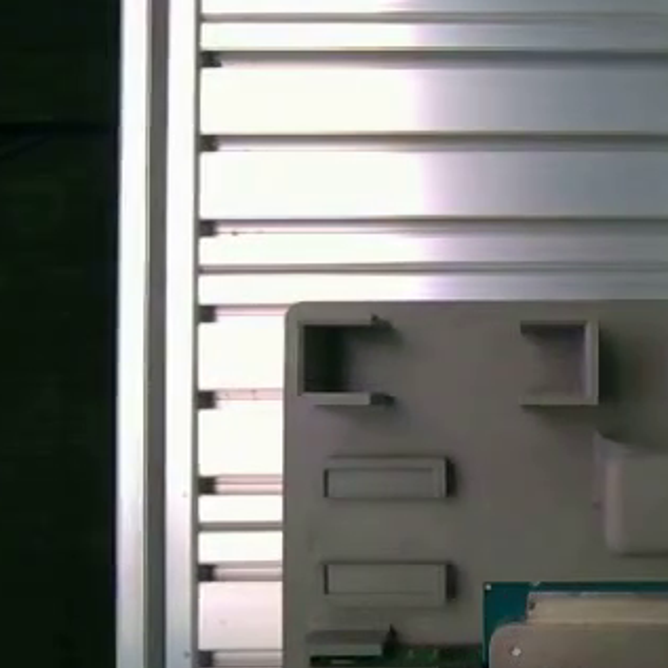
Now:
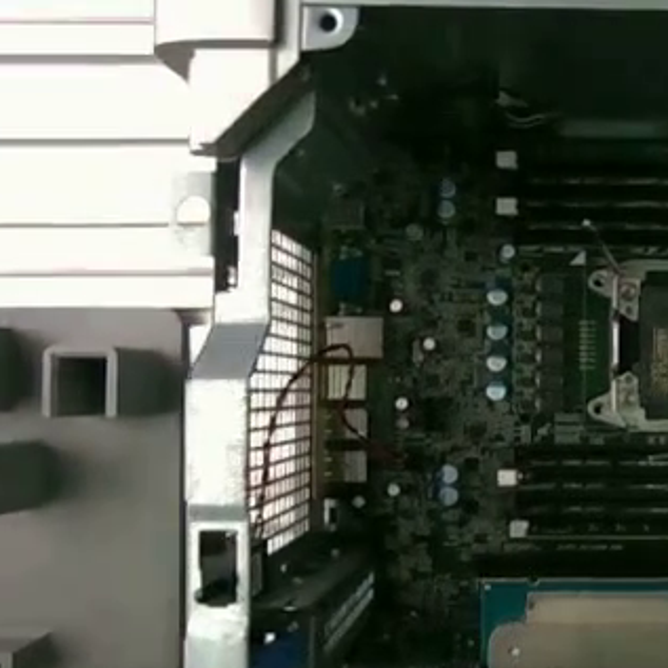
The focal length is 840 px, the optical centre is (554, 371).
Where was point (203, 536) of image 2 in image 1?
out of view
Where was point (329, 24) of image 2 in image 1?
out of view
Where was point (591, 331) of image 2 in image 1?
out of view
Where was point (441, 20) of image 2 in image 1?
out of view
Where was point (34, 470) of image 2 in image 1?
hidden
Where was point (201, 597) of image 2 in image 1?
out of view
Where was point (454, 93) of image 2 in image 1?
out of view
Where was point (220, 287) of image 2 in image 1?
out of view
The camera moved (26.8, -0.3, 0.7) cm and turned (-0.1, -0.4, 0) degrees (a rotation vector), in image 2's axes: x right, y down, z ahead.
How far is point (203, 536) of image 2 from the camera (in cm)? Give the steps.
Match in image 1: out of view, so can't triangulate
Estimated depth: about 21.7 cm
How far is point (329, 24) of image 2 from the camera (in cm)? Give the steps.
Match in image 1: out of view, so can't triangulate
Estimated depth: about 22.3 cm
